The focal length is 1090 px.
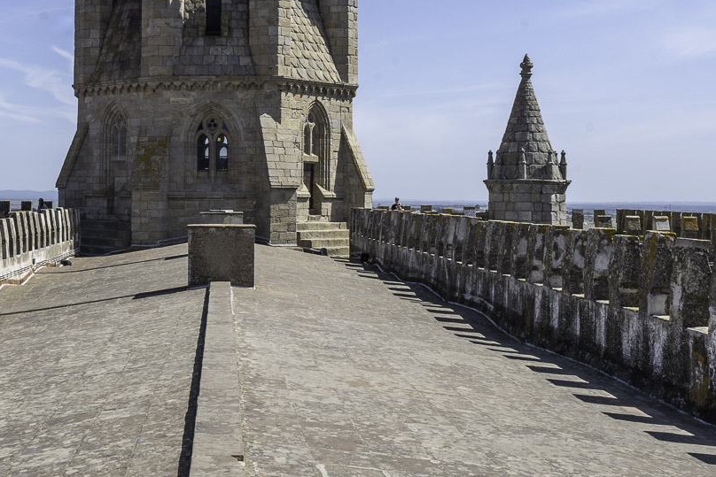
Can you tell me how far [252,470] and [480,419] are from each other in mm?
3123

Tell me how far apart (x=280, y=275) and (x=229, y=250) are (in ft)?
11.2

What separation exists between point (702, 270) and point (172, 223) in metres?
22.0

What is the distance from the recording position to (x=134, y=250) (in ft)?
95.4

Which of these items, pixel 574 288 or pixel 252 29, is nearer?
pixel 574 288

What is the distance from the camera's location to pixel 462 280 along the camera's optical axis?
19520mm

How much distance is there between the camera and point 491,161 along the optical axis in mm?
36094

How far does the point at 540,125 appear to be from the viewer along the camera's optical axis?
35543 mm

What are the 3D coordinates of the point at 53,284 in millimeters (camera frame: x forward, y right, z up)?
(19827, -5625, -882)

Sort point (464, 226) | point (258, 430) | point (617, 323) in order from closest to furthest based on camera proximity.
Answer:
1. point (258, 430)
2. point (617, 323)
3. point (464, 226)

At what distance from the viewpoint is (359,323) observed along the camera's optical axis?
13327 millimetres

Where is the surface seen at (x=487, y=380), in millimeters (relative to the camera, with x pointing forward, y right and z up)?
(10728, 1185, -1311)

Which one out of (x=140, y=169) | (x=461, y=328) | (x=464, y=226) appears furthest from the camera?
(x=140, y=169)

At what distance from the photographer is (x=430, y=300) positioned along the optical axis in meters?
19.3

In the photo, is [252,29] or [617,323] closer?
[617,323]

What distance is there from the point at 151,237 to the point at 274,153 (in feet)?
14.1

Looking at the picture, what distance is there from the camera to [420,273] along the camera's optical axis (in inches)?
904

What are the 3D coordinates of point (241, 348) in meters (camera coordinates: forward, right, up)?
(9.33, -0.99, -0.93)

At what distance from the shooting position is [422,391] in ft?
30.4

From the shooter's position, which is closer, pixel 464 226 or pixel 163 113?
pixel 464 226

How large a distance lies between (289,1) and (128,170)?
6.97 m

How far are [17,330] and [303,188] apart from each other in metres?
19.4

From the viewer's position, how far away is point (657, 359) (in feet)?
37.8
